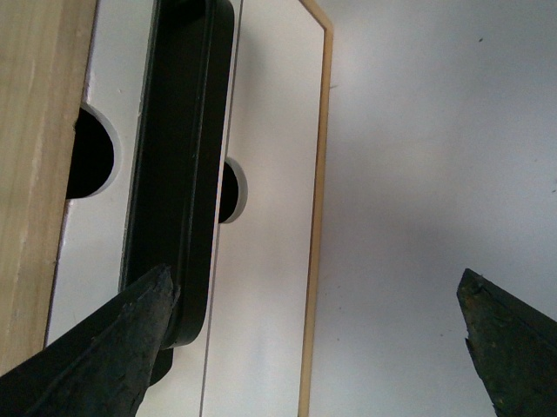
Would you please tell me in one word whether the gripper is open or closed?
Open

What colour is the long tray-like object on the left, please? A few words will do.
Black

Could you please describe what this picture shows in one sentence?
A gripper's two dark fingers are above a pale grey surface, beside a white wood-edged item with round dark holes and a long black tray-like object.

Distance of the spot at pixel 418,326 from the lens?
Close to 23.5 centimeters.

